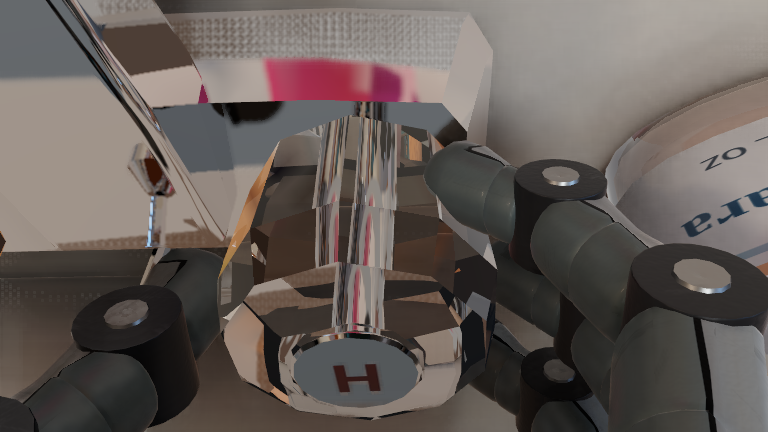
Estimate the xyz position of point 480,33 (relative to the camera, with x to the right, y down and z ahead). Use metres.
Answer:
(0.022, -0.042, 0.146)

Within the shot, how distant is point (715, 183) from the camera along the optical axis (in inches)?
5.34

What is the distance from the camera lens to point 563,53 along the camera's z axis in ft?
0.492

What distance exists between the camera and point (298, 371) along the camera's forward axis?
4.17 inches

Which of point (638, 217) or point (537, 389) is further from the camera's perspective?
point (638, 217)

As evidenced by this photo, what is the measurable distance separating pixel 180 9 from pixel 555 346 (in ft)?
0.352

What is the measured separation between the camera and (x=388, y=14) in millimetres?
142

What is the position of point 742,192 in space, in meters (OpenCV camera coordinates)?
(0.073, -0.005, 0.130)

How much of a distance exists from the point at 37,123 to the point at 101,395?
0.156 feet

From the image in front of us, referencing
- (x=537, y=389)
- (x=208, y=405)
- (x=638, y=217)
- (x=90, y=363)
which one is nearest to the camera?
(x=90, y=363)

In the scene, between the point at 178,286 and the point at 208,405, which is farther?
the point at 208,405

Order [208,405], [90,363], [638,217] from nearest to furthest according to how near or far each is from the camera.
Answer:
[90,363], [638,217], [208,405]

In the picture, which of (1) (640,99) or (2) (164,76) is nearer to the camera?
(2) (164,76)

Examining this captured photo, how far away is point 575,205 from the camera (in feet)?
0.291

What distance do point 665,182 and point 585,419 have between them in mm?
65

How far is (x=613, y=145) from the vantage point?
168mm

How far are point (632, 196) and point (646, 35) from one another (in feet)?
0.121

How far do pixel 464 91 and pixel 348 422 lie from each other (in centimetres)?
8.8

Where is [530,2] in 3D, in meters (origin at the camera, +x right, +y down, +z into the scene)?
(0.032, -0.047, 0.141)

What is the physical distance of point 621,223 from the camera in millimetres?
86

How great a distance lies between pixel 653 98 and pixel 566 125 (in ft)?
0.070

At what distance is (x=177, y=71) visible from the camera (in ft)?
0.392

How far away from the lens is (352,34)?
139mm
